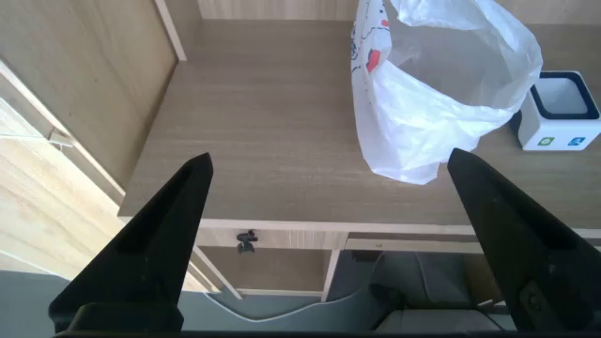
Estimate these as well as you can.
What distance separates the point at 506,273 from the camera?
approximately 9 centimetres
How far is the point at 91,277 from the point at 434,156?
approximately 36 centimetres
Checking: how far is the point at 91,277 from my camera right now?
approximately 7 centimetres
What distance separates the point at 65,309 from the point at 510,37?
approximately 52 centimetres
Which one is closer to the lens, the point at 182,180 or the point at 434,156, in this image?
the point at 182,180
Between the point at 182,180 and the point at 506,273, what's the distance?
approximately 10 centimetres
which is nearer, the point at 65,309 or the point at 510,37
the point at 65,309
